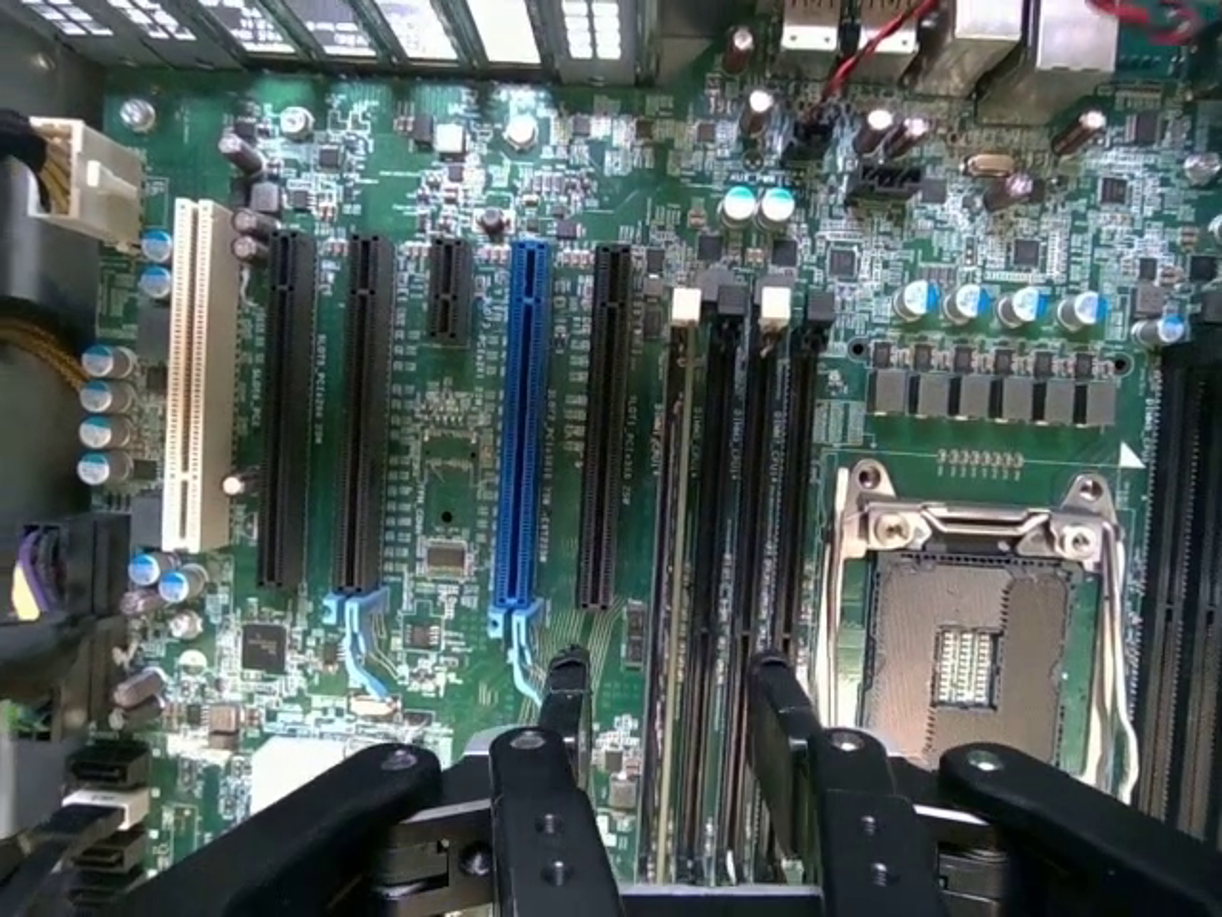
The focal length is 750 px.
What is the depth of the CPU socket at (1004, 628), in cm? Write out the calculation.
Real size ≈ 7.5 cm
Endpoints: (818, 617), (1121, 635)
Size in the image = √((1121 - 818)² + (635 - 617)²) = 304 px
Depth = focal length × real size / size in the image = 750 × 7.5 / 304 = 18.5 cm
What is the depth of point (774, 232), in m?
0.189
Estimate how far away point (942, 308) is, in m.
0.187
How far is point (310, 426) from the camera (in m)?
0.193
